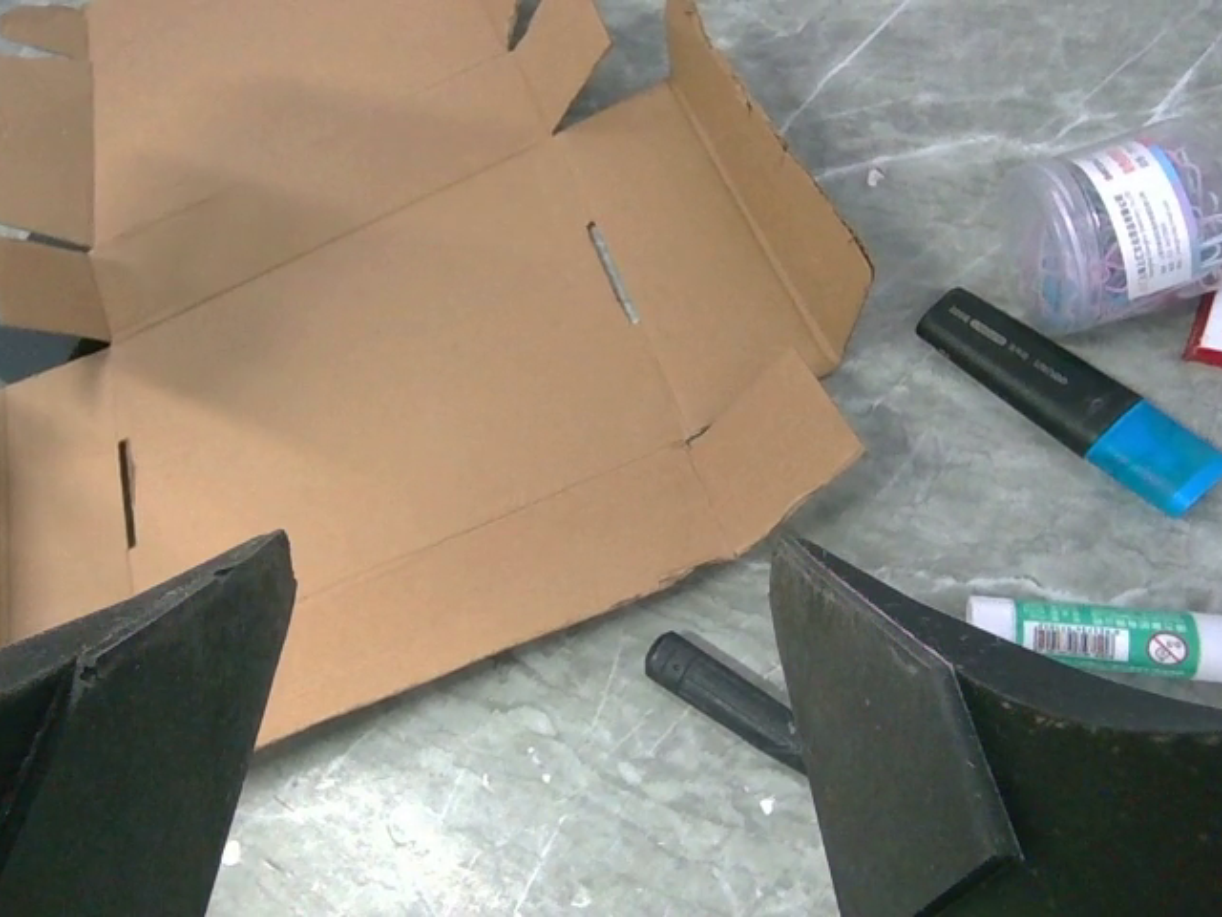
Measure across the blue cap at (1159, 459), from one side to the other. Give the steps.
True size ≈ 2.5 cm
Edges: (1136, 494), (1181, 427)
Apparent size = √((1181 − 1136)² + (494 − 427)²) = 81 px
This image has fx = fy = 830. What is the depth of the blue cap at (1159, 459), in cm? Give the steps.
Distance = focal length × true size / apparent size = 830 × 2.5 / 81 = 25.6 cm
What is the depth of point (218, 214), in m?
0.46
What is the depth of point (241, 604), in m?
0.13
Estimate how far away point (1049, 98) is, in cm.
33.3
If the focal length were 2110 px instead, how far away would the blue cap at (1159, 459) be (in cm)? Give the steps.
Distance = focal length × true size / apparent size = 2110 × 2.5 / 81 = 65.1 cm
